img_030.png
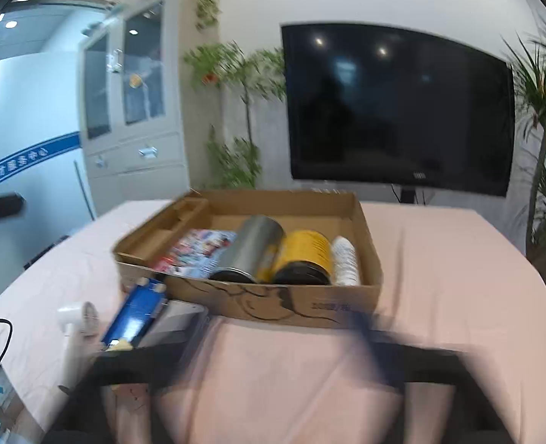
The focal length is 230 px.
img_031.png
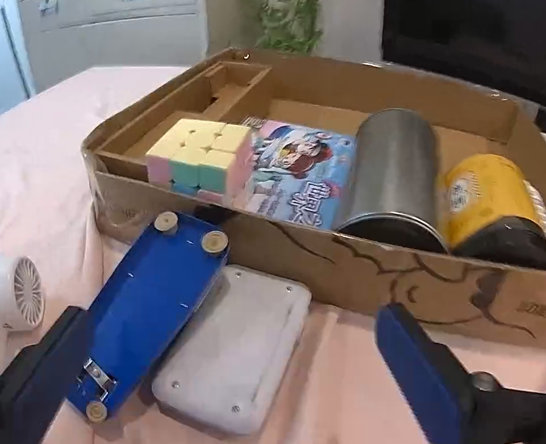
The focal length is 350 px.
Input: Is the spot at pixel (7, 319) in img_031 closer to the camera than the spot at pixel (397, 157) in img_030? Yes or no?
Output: Yes.
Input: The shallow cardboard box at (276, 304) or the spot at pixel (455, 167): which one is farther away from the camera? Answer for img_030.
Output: The spot at pixel (455, 167).
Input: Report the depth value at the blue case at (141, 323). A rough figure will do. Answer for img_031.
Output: Roughly 180 mm.
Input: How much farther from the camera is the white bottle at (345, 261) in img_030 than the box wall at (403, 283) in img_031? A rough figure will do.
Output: 133 mm.
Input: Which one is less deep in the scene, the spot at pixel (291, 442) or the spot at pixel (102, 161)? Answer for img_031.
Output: The spot at pixel (291, 442).
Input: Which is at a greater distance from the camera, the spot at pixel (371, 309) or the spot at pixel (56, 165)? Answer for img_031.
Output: The spot at pixel (56, 165).
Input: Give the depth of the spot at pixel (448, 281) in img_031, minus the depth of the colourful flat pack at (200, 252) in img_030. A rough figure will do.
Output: -221 mm.
